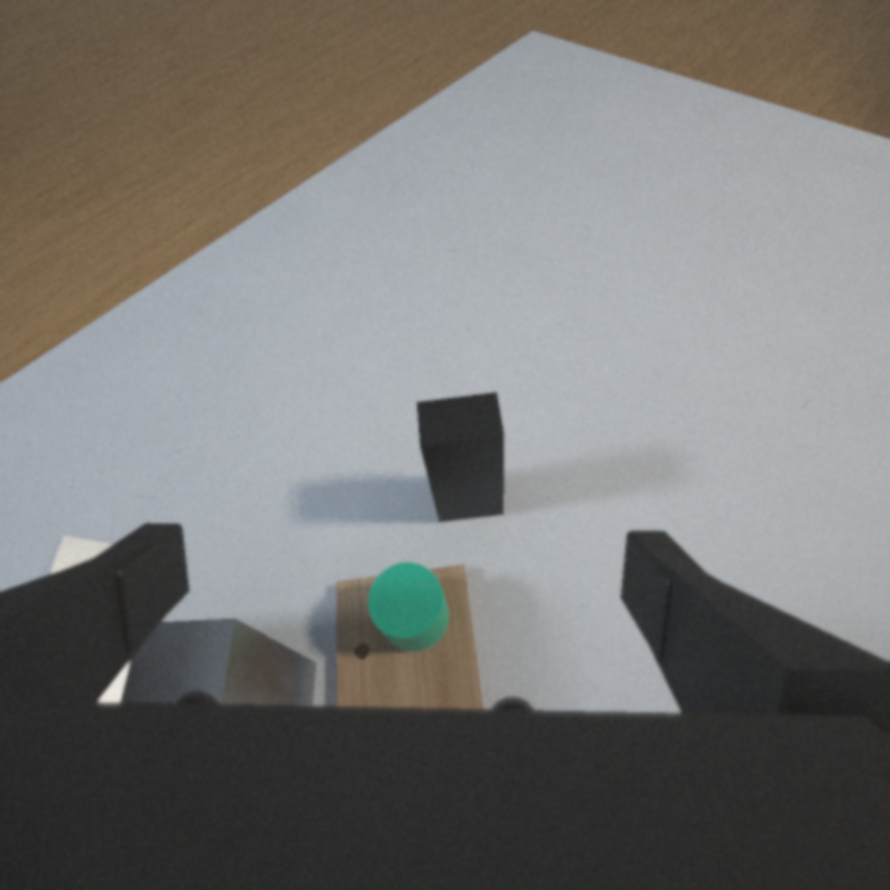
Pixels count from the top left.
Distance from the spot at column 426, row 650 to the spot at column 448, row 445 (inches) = 4.3
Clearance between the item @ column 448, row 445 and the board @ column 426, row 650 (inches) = 1.1
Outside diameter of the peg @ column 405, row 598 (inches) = 1.4
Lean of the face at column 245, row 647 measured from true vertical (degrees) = 0
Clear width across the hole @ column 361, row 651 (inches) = 0.3
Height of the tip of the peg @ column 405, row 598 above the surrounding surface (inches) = 1.4
